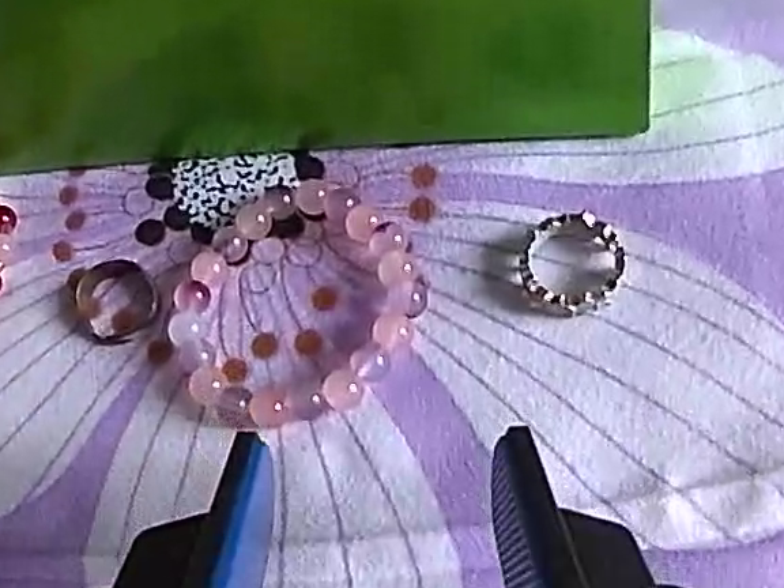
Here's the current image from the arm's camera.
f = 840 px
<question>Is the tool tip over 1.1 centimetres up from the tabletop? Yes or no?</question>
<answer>Yes</answer>
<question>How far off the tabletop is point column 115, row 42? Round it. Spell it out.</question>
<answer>Four centimetres</answer>
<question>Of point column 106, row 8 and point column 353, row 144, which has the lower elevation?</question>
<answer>Point column 353, row 144</answer>
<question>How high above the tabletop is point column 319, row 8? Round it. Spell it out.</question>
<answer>Five centimetres</answer>
